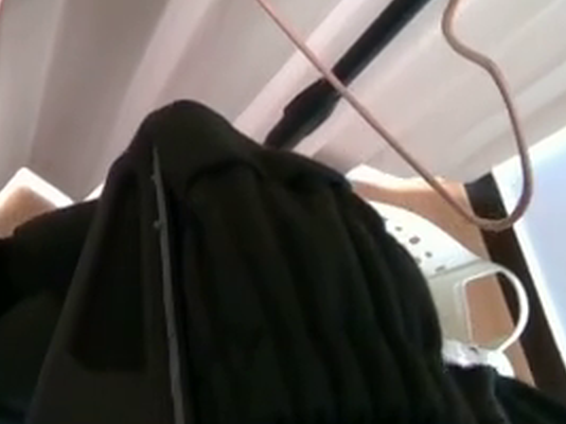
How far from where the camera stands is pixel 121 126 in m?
1.017

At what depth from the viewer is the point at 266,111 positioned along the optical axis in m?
1.065

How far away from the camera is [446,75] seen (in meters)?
1.078

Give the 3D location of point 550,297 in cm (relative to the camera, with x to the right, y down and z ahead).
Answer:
(59.9, 19.8, 176.3)

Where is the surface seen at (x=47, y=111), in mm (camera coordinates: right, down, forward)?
(-335, -144, 938)

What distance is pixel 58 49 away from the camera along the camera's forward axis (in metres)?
0.819

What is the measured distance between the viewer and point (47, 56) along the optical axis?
828 millimetres

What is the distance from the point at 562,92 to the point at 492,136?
0.176m

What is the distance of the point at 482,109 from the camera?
1.203 m

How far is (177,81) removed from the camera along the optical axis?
3.083 feet

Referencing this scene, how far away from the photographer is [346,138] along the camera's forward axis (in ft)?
4.195

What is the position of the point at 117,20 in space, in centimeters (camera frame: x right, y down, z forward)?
(-19.7, -22.9, 79.4)

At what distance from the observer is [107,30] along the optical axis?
2.646ft
